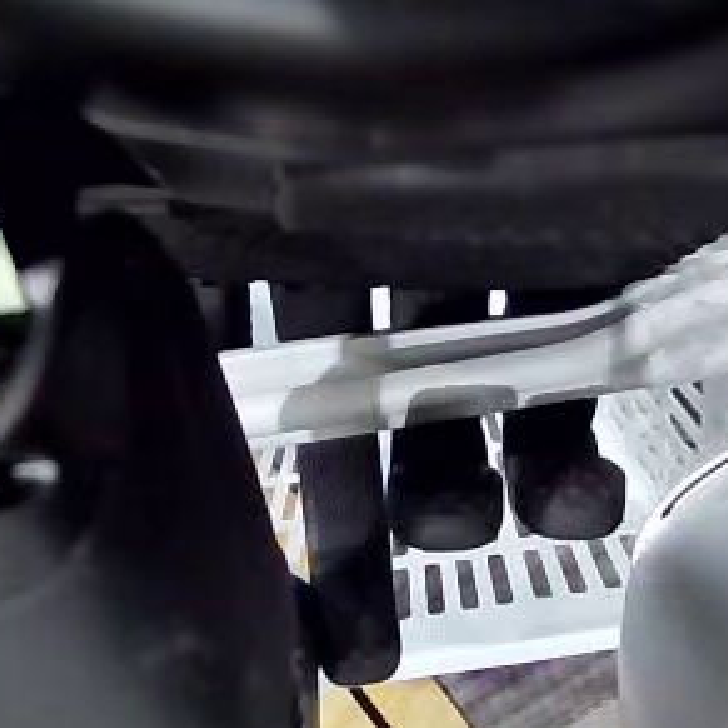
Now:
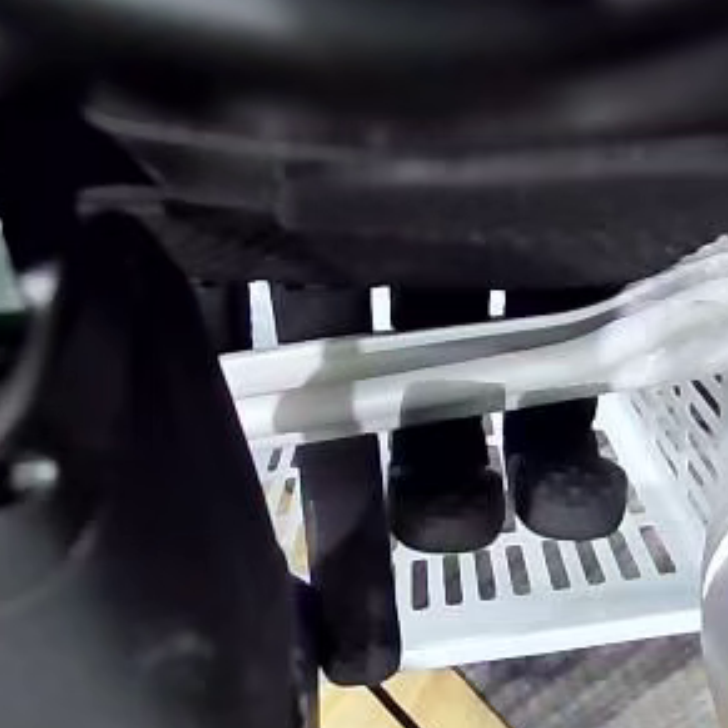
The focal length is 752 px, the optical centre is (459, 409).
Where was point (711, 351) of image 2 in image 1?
moved
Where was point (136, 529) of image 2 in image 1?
on the gripper
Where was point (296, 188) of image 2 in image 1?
on the gripper
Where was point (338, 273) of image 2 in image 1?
on the gripper
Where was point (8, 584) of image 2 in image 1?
on the gripper
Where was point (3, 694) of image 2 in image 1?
on the gripper
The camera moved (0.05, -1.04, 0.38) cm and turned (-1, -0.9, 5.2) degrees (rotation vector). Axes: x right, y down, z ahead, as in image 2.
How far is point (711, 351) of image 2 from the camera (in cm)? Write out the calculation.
Same point in image 1: it moved, so can't triangulate
Estimated depth ≈ 8.5 cm
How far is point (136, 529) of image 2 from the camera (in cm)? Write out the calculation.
Same point in image 1: it moves with the camera, so can't triangulate
Estimated depth ≈ 5.2 cm
